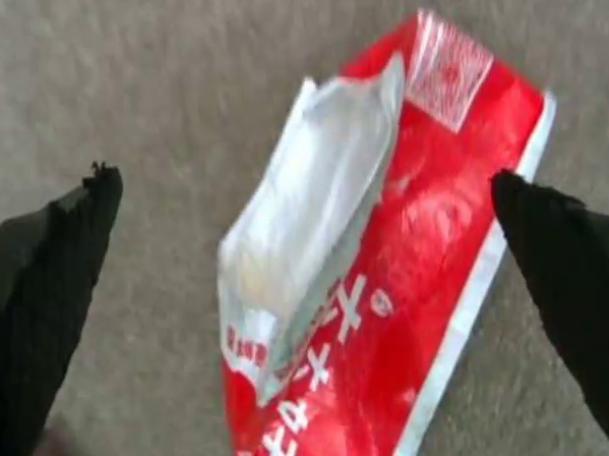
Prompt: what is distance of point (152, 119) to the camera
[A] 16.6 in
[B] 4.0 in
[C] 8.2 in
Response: [C]

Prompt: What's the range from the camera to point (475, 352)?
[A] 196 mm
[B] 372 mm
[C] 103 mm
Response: [A]

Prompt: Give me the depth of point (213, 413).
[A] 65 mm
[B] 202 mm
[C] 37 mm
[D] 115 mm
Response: [B]

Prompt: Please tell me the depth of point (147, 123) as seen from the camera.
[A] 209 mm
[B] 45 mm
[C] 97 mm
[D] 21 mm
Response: [A]

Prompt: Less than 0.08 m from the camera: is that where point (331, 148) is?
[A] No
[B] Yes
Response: [A]

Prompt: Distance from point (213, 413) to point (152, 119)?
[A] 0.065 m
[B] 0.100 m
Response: [B]

